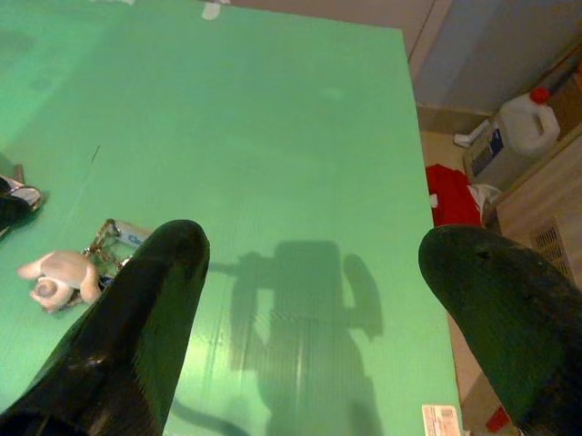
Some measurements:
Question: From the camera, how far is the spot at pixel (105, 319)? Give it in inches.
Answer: The spot at pixel (105, 319) sits about 2.4 inches away.

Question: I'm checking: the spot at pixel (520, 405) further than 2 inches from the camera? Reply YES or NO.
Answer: YES

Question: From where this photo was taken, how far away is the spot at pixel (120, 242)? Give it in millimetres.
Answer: Depth: 245 millimetres.

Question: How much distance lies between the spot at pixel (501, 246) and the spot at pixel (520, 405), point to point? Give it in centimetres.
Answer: Roughly 3.1 centimetres.

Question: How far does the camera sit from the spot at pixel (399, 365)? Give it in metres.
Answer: Approximately 0.233 metres.

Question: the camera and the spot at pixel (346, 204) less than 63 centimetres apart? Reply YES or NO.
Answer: YES

